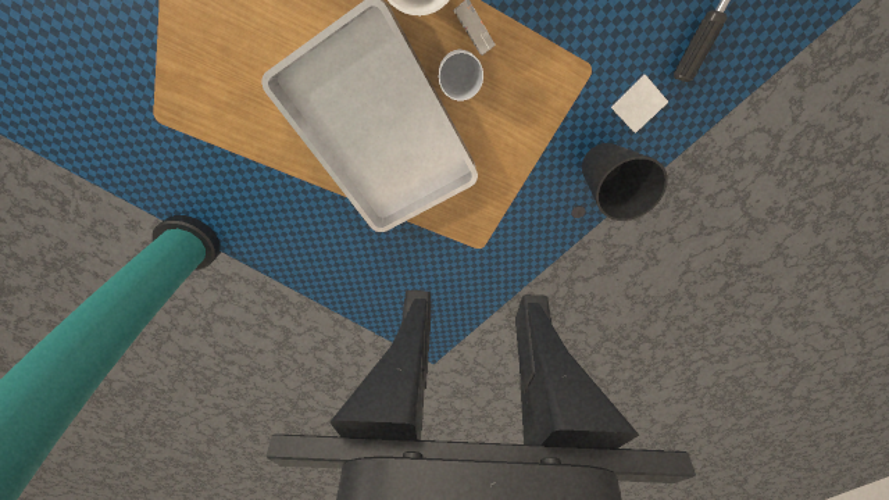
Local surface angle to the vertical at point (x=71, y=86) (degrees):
90
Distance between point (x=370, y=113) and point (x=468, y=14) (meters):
0.166
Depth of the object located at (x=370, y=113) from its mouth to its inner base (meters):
0.031
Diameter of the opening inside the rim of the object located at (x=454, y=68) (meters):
0.047
